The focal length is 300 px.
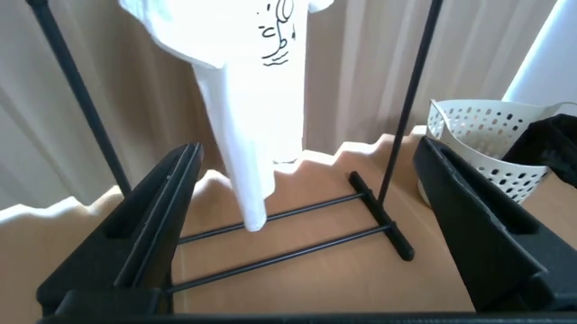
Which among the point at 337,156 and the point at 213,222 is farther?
the point at 337,156

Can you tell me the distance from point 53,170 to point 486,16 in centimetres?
170.6

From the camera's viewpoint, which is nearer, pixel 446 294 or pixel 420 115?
pixel 446 294

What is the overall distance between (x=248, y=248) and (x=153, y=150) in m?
0.49

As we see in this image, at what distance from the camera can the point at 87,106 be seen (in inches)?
21.57

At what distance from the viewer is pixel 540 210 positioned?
110.2 cm

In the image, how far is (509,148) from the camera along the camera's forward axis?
1013mm

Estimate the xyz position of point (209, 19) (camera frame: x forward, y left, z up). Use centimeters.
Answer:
(33.6, 8.6, 16.4)

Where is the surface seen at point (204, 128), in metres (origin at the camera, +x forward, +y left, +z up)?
(1.065, 0.292, 0.122)

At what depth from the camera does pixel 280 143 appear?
0.76 metres

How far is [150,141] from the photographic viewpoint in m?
1.03

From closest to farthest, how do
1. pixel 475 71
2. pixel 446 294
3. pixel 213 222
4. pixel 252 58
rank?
pixel 252 58 < pixel 446 294 < pixel 213 222 < pixel 475 71

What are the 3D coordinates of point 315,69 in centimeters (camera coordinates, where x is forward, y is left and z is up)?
(110.2, -11.2, 34.6)

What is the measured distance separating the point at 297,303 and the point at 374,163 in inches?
28.40

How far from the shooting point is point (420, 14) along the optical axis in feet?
3.43

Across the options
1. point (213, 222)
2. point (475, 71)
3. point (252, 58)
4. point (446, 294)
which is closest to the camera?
point (252, 58)

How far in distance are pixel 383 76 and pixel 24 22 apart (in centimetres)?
112.4

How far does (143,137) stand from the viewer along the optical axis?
3.338ft

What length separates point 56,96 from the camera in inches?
33.72

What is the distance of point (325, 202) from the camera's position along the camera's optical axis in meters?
1.12

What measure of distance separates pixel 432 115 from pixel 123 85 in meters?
1.01

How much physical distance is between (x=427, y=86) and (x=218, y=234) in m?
1.06

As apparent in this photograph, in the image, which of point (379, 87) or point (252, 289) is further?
point (379, 87)
